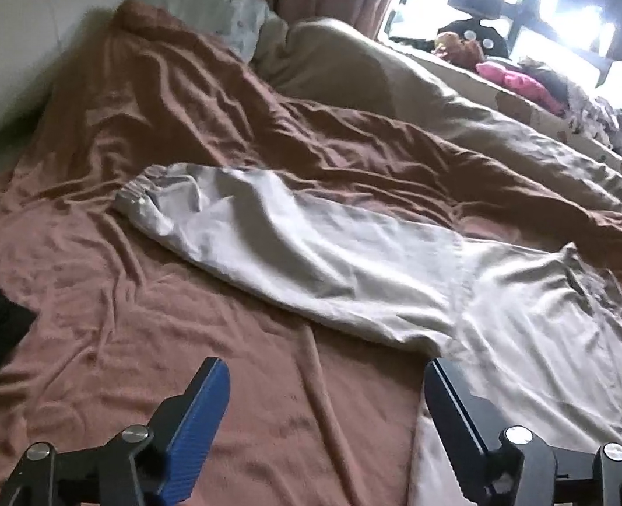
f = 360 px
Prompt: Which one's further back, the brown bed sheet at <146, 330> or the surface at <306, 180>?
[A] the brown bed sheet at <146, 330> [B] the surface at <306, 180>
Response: B

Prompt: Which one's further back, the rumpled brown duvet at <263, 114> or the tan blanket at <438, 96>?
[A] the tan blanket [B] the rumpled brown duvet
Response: A

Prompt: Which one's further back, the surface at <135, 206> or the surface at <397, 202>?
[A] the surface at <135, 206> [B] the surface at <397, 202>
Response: B

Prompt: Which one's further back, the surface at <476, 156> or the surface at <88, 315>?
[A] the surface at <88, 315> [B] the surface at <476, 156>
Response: B

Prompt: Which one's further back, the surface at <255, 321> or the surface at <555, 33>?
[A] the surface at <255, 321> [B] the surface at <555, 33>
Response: B

